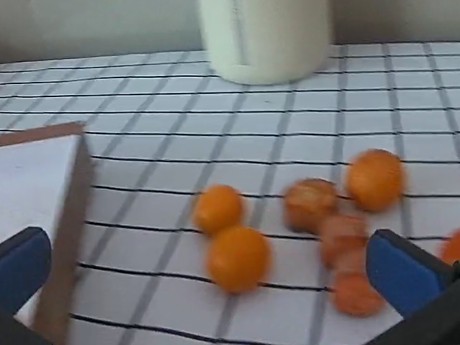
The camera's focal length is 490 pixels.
1. How wide is the orange @ (238, 260) where the fingers would close on it? Round it. Tell me briefly.
3 centimeters wide.
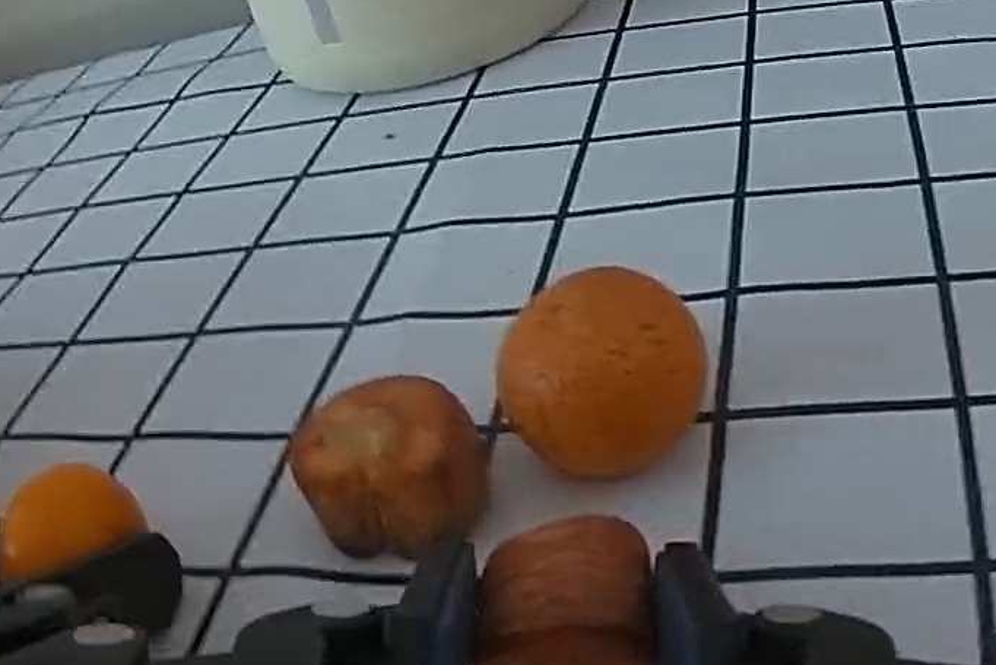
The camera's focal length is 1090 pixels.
2. How wide is the orange fruit @ (603, 363) where the fingers would close on it? Round it. Tell me briefly.
4 centimeters wide.
